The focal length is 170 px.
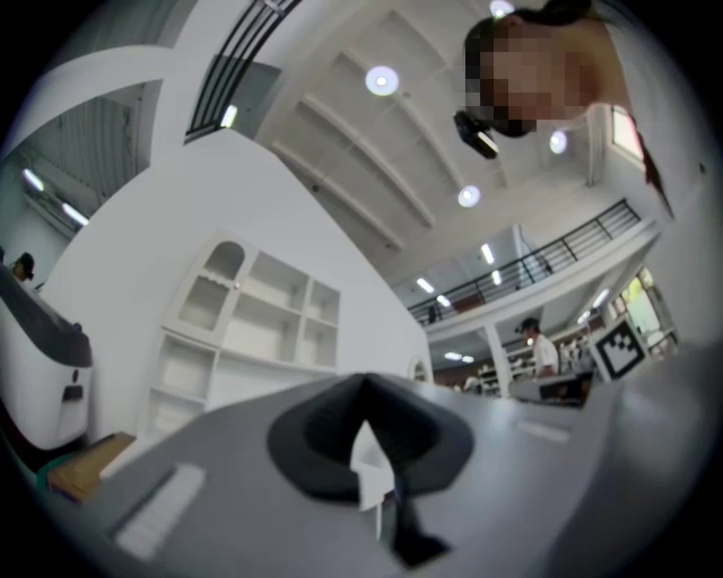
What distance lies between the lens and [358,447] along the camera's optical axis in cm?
107.1

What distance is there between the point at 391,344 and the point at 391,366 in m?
0.257

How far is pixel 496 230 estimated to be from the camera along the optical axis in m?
4.401

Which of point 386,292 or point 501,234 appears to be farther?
point 501,234

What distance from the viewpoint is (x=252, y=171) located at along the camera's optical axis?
1.398 m

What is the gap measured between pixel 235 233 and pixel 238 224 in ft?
0.330

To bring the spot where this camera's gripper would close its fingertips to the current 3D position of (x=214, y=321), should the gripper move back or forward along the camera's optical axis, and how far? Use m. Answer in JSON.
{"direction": "forward", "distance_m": 0.645}

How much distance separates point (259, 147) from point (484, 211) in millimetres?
6362

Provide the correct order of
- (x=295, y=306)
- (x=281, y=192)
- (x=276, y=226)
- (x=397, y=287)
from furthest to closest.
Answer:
(x=397, y=287) > (x=281, y=192) > (x=276, y=226) > (x=295, y=306)

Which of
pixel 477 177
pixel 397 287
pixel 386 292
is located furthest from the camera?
pixel 397 287

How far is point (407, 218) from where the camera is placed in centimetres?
564.7

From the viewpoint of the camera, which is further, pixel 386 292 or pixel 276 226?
pixel 386 292

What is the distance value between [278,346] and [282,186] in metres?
1.717

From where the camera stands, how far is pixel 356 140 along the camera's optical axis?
11.729ft

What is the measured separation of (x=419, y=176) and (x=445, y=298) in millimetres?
4054

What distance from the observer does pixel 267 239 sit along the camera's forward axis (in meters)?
1.267

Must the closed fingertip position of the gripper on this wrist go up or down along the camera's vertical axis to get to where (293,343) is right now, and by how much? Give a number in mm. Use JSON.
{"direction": "down", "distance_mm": 265}

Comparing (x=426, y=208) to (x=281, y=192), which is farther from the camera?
(x=426, y=208)

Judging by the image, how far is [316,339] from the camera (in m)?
1.271

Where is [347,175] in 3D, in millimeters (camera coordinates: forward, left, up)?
(4409, 476, 3371)

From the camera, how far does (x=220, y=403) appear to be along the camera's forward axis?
0.653m

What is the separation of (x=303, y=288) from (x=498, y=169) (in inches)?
261.60

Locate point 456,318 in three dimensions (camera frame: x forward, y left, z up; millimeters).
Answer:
(4302, -2563, -785)

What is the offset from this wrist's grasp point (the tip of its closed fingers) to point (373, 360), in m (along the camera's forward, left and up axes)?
(1.514, -0.089, -0.650)

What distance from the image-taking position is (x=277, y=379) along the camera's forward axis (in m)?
0.944

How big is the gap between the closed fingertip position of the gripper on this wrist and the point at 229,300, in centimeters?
90.5

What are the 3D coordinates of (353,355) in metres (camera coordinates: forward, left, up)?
(1.457, 0.094, -0.577)
